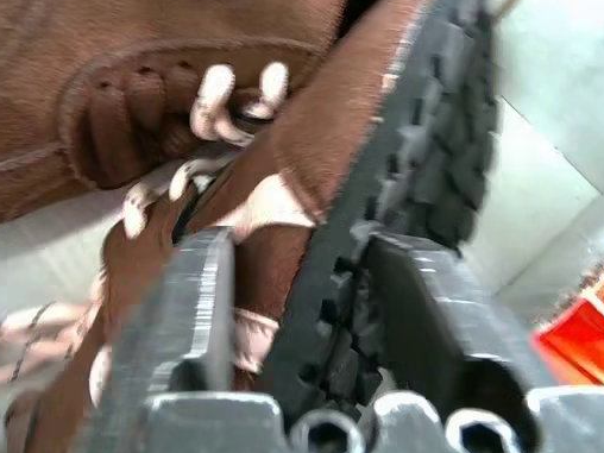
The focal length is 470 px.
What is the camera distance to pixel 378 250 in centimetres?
9.7

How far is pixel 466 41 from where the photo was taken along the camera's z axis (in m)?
0.122

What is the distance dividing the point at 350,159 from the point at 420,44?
0.035 meters

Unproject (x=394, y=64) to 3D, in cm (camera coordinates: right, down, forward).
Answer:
(2.1, -3.7, 10.8)

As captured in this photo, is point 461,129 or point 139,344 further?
point 461,129

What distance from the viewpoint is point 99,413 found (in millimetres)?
57

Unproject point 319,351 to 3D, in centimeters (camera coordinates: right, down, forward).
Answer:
(0.3, 2.5, 9.4)

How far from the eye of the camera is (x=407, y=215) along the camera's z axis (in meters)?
0.119

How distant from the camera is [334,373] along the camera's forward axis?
0.098 m

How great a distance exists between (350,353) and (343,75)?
0.064 m

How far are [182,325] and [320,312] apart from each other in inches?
1.41

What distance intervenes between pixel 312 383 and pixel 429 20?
8.8 centimetres

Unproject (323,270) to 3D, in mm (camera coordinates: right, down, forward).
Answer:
(4, 9, 97)

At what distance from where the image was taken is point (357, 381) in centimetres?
10.2

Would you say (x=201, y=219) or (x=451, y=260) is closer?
(x=451, y=260)

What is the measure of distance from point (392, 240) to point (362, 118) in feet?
0.096

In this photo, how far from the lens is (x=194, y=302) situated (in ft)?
0.234

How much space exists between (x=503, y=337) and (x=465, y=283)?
0.012 m

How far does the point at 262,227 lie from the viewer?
0.358 ft

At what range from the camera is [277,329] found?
0.304 ft
